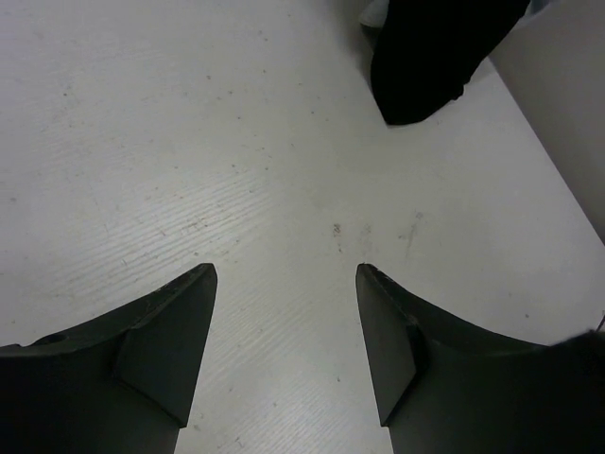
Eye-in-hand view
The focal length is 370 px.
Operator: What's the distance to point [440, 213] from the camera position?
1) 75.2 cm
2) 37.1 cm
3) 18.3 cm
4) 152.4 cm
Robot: 2
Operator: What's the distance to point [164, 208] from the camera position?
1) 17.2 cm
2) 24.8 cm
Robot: 2
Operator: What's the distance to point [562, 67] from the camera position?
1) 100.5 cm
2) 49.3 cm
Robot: 2
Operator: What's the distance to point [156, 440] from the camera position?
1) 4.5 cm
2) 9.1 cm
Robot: 2
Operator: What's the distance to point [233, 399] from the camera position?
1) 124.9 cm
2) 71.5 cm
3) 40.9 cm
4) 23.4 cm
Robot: 4
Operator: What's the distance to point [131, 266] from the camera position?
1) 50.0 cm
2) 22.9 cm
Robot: 2
